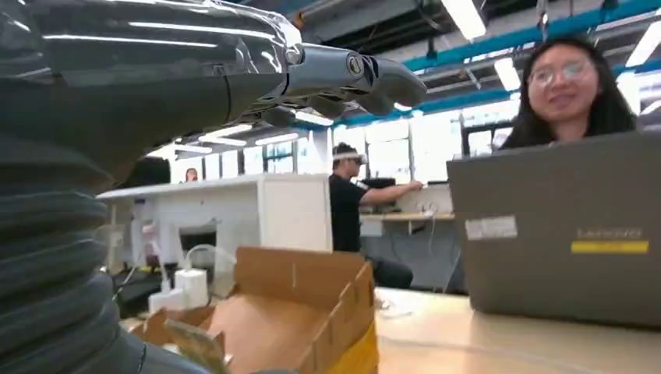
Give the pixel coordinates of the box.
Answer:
[301,308]

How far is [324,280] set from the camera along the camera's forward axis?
1.282 ft

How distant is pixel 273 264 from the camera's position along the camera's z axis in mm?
429

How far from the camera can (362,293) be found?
323 millimetres

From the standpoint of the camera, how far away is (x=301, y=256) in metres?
0.405

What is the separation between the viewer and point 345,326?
29.3 cm
